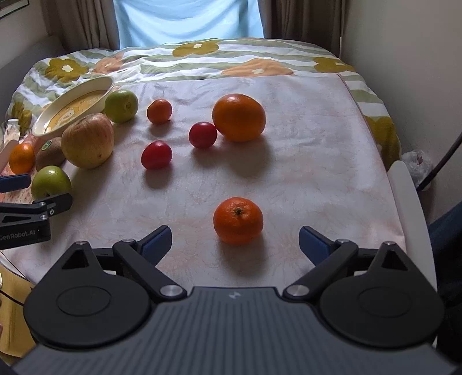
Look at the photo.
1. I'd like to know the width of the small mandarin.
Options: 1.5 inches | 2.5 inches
1.5 inches
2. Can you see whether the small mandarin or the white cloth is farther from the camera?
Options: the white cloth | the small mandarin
the white cloth
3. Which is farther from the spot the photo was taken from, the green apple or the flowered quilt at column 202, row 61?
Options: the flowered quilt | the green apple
the flowered quilt
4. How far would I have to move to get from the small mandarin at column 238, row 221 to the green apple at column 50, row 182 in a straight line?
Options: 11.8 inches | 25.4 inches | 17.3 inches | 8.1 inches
8.1 inches
